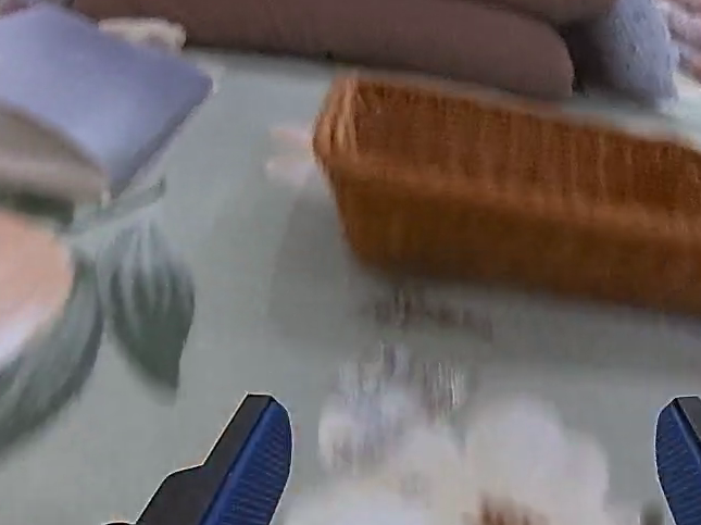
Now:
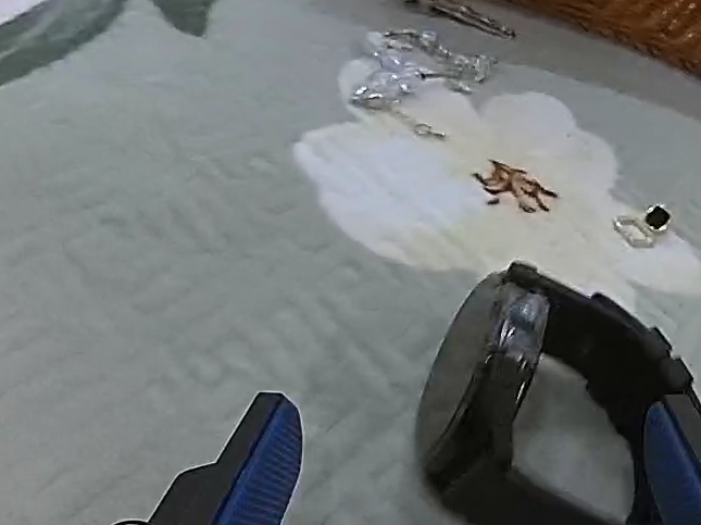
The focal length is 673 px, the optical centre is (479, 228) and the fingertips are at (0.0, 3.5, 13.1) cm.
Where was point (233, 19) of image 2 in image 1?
[205, 367]
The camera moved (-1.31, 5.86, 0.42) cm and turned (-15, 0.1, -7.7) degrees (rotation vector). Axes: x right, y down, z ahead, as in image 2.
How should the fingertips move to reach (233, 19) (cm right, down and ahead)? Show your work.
Same point in image 1: (205, 367)
Lens distortion: too large to triangulate
Depth by eye ≈ 24.5 cm
Right of the camera ≈ -9.8 cm
Down from the camera ≈ -8.3 cm
From the fingertips = (right, down, depth) - fingertips = (-9.8, -8.3, 24.5) - (0.0, 3.5, 13.1) = (-9.8, -11.8, 11.4) cm
Between the fingers? no
